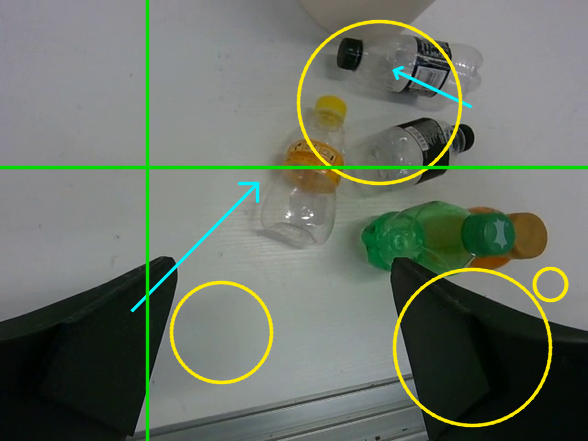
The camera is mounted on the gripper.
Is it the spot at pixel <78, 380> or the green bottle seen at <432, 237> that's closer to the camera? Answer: the spot at pixel <78, 380>
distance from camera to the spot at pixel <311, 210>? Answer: approximately 326 mm
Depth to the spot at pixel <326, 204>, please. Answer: approximately 327 mm
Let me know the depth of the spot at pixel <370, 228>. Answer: approximately 363 mm
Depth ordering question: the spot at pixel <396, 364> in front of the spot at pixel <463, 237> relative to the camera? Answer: no
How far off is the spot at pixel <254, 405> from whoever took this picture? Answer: approximately 330 mm
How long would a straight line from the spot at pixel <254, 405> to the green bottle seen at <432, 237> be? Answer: approximately 220 mm
